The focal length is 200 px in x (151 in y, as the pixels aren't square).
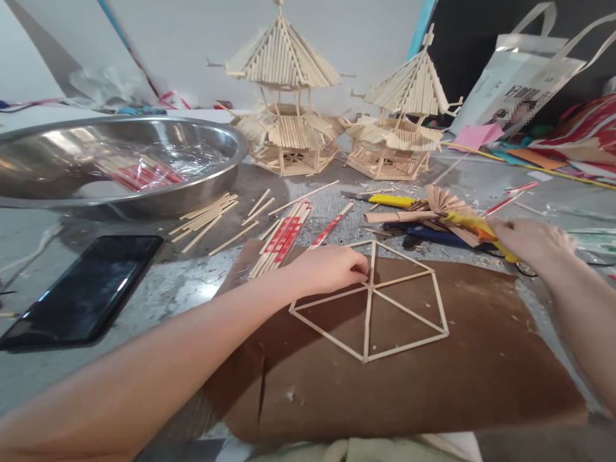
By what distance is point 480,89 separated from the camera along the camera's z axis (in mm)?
533

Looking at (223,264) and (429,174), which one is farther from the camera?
(429,174)

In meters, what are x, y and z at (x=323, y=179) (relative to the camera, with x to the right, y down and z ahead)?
(0.037, -0.153, 0.456)

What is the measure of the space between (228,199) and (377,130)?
342 millimetres

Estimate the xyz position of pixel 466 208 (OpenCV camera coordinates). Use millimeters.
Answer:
(304, -58, 344)

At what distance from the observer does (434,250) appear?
30.2 centimetres

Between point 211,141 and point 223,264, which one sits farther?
point 211,141

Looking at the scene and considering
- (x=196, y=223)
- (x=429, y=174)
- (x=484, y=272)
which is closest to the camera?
(x=484, y=272)

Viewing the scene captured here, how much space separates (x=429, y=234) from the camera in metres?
0.311

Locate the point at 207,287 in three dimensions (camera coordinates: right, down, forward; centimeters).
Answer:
(-12.1, 9.4, 28.2)

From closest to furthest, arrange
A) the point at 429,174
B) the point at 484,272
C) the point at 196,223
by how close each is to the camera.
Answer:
the point at 484,272
the point at 196,223
the point at 429,174

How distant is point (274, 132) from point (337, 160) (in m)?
0.196

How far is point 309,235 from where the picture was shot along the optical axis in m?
0.339

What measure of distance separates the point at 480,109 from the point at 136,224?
0.951 metres

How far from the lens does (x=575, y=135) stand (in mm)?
488

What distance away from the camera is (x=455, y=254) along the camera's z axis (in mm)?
294

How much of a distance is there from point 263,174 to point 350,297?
383 mm

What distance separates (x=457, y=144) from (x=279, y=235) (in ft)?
2.265

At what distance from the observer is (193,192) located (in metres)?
0.356

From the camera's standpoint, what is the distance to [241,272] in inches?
11.44

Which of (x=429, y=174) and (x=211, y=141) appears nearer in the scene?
(x=211, y=141)

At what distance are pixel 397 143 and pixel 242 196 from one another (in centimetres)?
32.8

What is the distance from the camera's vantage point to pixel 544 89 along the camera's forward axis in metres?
0.431
